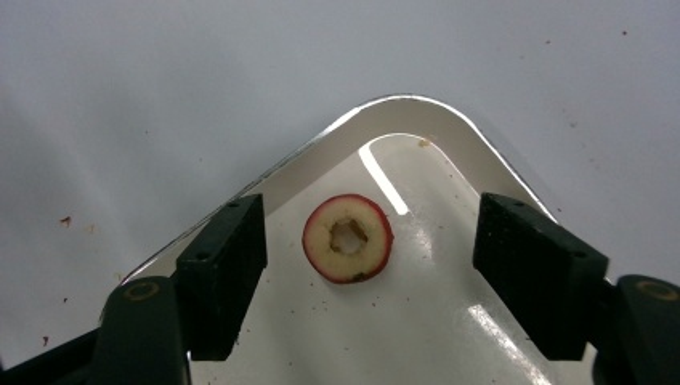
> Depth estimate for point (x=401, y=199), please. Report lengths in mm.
129 mm.
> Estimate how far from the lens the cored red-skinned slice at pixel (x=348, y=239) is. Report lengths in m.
0.113 m, roughly.
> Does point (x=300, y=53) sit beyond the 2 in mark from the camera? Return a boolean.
true
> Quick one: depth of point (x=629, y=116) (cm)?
The depth is 12.8 cm.
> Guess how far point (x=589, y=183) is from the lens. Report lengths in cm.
Depth: 12.6 cm.
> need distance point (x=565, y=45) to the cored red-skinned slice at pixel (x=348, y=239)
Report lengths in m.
roughly 0.113 m
